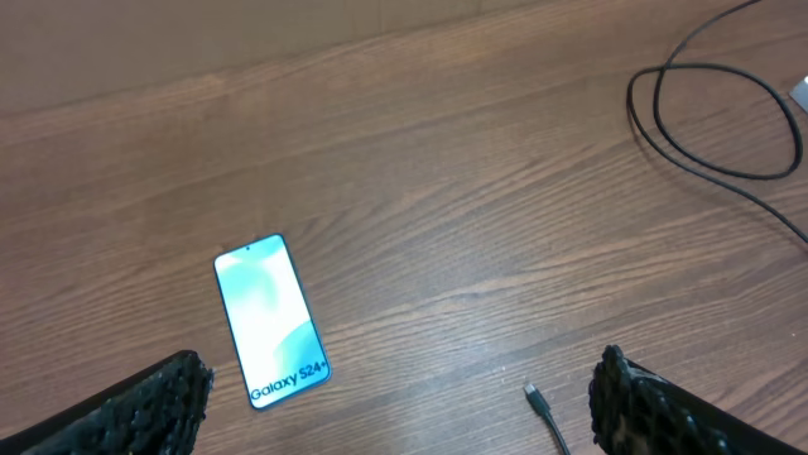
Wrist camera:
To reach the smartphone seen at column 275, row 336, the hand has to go left.
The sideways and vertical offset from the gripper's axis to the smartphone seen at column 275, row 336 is 12 cm to the left and 19 cm down.
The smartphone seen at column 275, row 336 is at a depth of 38 cm.
